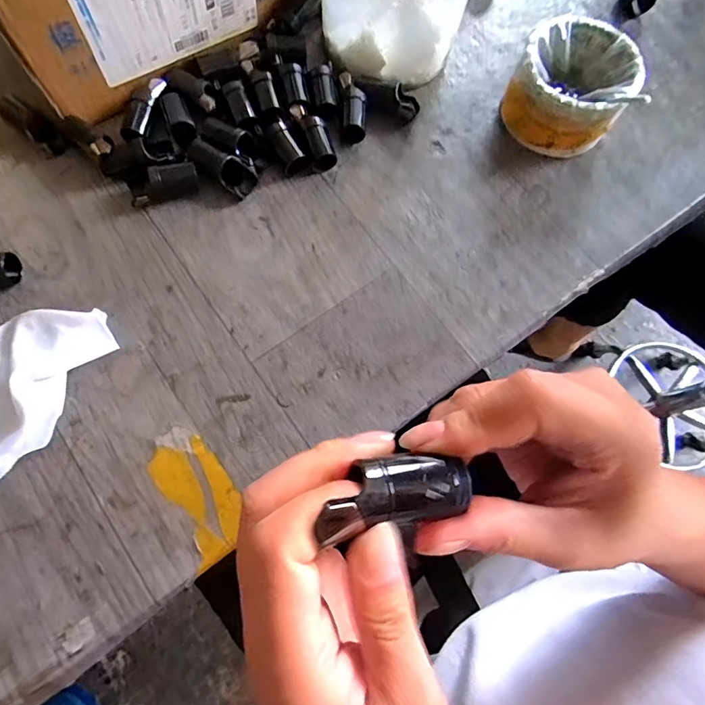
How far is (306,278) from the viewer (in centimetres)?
33.3

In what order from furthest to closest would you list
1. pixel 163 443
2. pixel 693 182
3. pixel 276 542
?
pixel 693 182 → pixel 163 443 → pixel 276 542

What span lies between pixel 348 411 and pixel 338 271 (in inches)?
4.08

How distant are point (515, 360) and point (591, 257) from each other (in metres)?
0.773

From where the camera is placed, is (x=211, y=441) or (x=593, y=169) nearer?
(x=211, y=441)

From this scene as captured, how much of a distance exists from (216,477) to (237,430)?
3.3 cm

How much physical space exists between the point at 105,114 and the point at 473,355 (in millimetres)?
333

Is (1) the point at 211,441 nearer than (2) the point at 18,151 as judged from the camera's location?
Yes

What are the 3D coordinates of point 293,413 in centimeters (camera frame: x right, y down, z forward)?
(-4.0, 4.1, 30.5)

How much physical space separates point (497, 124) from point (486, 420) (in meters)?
0.320

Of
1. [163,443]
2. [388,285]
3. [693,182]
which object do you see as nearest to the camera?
[163,443]

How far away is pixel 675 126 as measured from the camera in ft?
1.270

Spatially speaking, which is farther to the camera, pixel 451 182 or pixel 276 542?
pixel 451 182

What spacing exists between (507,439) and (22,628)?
0.979ft

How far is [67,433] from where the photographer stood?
291mm

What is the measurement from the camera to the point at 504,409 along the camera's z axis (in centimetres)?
14.6

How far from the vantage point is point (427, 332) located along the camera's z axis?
1.075ft

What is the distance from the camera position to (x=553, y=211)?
0.362 metres

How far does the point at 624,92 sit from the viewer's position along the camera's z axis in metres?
0.335

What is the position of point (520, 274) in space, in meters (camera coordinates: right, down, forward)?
(0.125, -0.058, 0.345)

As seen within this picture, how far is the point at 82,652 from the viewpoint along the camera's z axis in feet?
0.852

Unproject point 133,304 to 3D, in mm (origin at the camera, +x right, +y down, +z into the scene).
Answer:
(-155, -34, 319)

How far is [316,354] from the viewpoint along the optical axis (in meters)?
0.318
